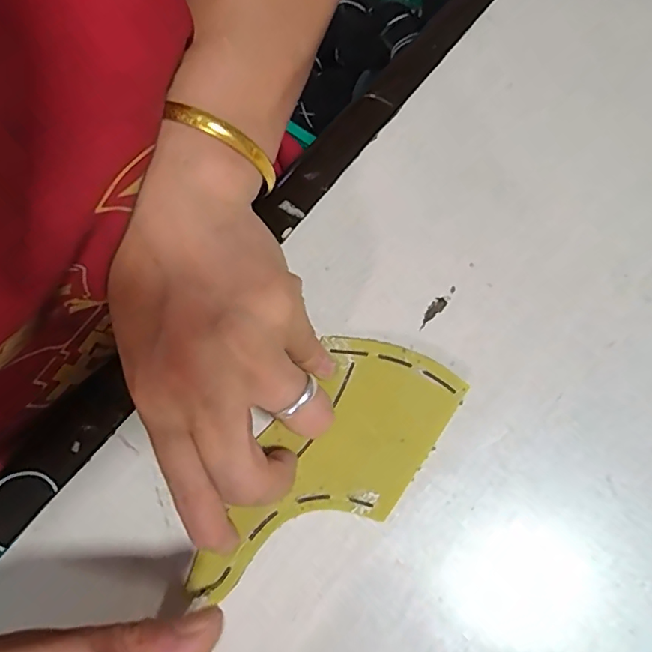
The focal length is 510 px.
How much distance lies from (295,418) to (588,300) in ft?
0.549

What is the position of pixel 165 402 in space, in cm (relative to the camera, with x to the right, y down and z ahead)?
(-5.9, 2.8, 18.8)

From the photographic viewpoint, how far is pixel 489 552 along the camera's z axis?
0.229m

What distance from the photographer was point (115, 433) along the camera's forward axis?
0.247 metres

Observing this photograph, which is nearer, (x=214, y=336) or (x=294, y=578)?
(x=214, y=336)

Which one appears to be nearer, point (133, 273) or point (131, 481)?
point (133, 273)

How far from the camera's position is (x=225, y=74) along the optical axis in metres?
0.213

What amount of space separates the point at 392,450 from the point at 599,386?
0.107 meters

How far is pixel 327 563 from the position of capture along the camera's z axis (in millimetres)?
228

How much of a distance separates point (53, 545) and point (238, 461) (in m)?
0.114

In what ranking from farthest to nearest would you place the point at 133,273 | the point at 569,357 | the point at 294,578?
the point at 569,357
the point at 294,578
the point at 133,273

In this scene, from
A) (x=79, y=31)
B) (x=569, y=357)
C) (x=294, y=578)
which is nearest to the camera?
(x=79, y=31)

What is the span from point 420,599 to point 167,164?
21.0 cm

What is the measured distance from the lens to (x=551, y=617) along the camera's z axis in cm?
22.3

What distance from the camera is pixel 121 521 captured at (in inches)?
9.26

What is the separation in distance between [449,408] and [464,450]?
0.069 ft

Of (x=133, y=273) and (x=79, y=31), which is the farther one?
(x=133, y=273)

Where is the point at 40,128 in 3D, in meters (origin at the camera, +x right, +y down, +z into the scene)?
(-0.083, -0.058, 0.149)

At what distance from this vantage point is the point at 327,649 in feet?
0.721

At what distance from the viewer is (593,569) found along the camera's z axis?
0.228 metres

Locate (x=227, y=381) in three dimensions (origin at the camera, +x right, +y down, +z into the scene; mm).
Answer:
(-35, 20, 181)

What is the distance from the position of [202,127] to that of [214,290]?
0.219ft

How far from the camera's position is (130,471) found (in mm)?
242
